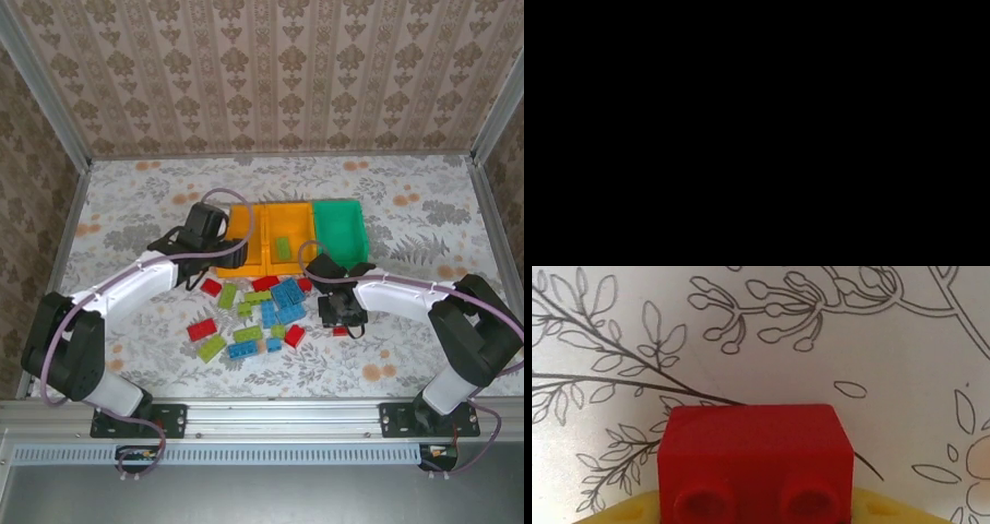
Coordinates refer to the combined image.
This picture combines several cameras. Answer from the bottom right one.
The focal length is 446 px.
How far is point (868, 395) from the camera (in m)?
0.088
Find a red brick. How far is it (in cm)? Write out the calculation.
Location: (755, 503)
Edges: (660, 510), (850, 510)
Size in the image = 850 - 660 = 190 px
Real size: about 3.1 cm
Distance = focal length * real size / size in the image = 446 * 3.1 / 190 = 7.3 cm
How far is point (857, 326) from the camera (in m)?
0.084
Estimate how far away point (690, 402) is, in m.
0.087
